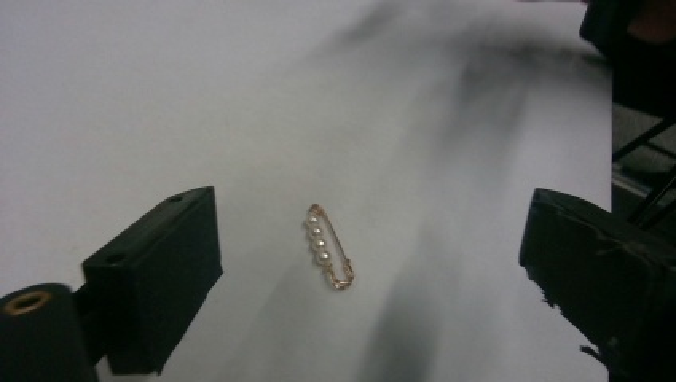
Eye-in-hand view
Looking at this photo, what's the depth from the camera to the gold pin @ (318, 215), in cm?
around 14.8 cm

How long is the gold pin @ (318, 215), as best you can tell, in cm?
around 3.6 cm

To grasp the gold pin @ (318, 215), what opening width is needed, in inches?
around 0.4 in

